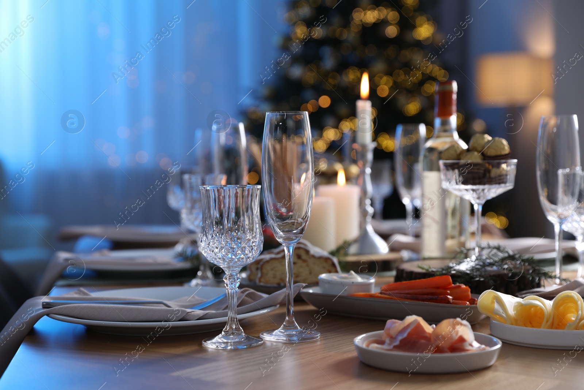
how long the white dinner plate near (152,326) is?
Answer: around 25.9 centimetres
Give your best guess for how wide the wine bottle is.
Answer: around 8.2 centimetres
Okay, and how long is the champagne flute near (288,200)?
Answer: around 25.5 centimetres
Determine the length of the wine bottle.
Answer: around 27.8 centimetres
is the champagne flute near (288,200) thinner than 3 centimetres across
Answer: no
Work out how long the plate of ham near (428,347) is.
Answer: around 13.9 centimetres
